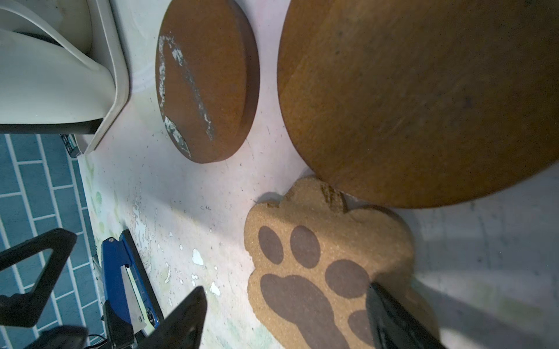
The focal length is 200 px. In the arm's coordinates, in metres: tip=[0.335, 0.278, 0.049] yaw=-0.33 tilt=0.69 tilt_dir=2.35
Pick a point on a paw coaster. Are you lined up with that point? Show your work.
Paw coaster: pixel (317, 256)
Spot straight below the gripper: (311, 264)
Offset right in the picture: about 0.004 m
Offset up in the picture: about 0.007 m
Picture right, in the arm's axes = (cos(yaw), sin(yaw)) = (cos(-0.33), sin(-0.33)) = (0.946, -0.324)
Picture up, in the arm's axes = (-sin(yaw), cos(yaw)) = (0.324, 0.946)
Move = offset right * picture right + offset up * picture up = 0.004 * (0.946, -0.324) + 0.007 * (0.324, 0.946) = (0.006, 0.005) m
Target = tip + move = (0.335, 0.278) + (0.006, 0.005) = (0.341, 0.283) m
Distance to move = sqrt(0.006^2 + 0.005^2) = 0.008 m
Lined up (within 0.02 m)? 0.008 < 0.02, so yes
